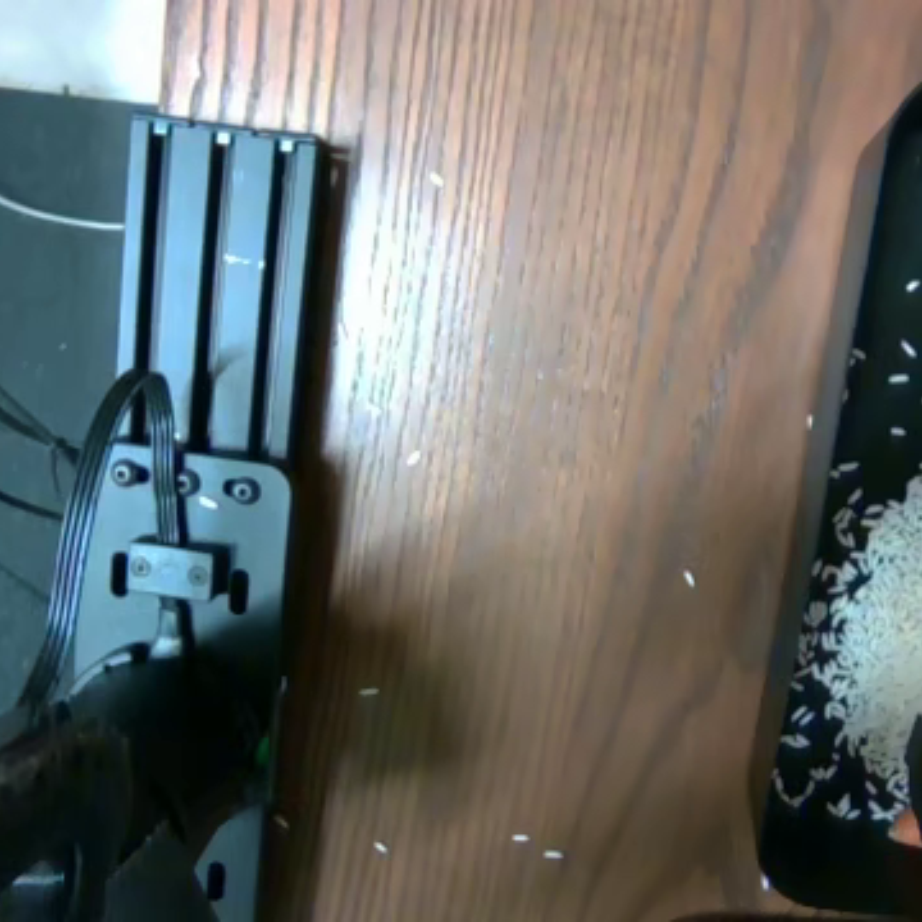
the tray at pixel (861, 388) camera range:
28.3 cm
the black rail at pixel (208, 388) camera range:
26.8 cm
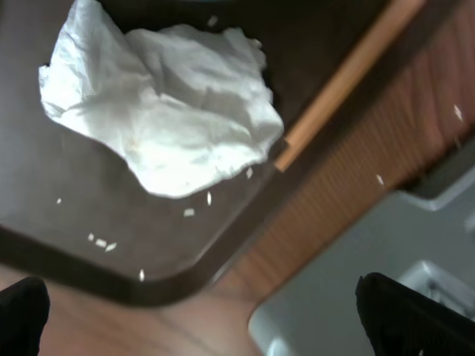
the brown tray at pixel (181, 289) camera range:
21.5 cm
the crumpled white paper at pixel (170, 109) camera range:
15.4 cm
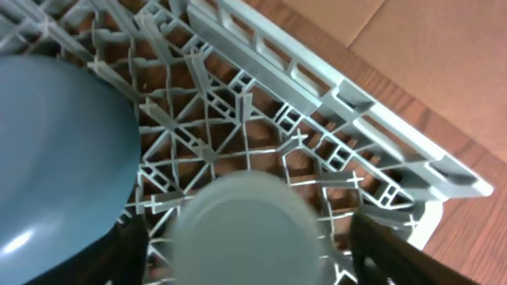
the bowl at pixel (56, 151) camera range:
16.4 cm
